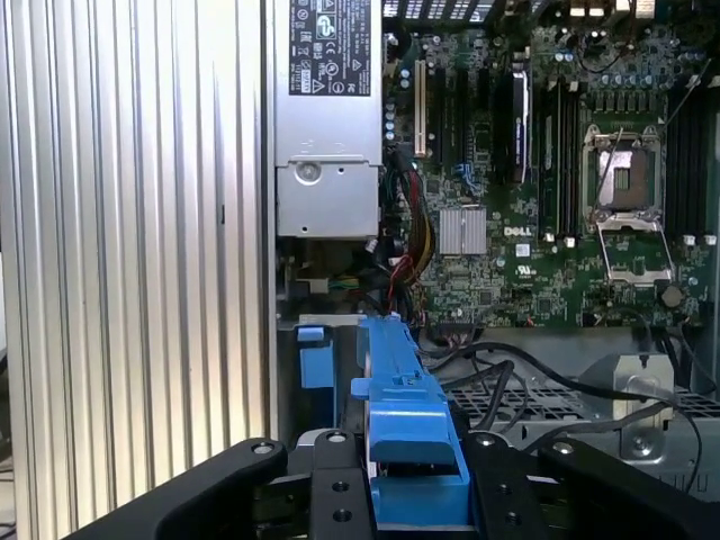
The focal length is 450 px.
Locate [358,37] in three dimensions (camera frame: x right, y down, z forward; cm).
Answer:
(-0.1, -15.0, 27.8)

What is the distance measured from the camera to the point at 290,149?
28.0 centimetres

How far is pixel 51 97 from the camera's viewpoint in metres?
0.448

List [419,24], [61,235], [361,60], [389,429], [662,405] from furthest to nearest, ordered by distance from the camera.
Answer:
[61,235] > [419,24] > [662,405] > [361,60] > [389,429]

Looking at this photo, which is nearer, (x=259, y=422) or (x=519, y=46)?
(x=519, y=46)

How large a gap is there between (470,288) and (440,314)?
0.129 feet

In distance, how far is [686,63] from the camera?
42.7 centimetres

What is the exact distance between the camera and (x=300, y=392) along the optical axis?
310 millimetres

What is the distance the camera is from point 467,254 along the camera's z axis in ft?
1.431

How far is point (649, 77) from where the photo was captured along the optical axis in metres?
0.422

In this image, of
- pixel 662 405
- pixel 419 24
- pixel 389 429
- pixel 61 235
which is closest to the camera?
pixel 389 429

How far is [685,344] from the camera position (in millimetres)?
448

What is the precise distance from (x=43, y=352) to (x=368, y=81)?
428 mm

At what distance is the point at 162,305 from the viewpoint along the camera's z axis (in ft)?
1.503

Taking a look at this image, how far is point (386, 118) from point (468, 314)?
0.671 feet

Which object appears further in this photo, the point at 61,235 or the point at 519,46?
the point at 61,235

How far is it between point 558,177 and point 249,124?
12.28 inches

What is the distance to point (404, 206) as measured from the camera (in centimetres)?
40.7

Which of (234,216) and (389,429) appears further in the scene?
(234,216)

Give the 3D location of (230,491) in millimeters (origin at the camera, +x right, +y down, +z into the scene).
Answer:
(-27, 45, 93)

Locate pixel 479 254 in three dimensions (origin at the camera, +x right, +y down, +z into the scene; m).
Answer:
(0.118, -0.021, 0.437)

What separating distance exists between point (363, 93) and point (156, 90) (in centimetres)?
27.7

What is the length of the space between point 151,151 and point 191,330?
188mm
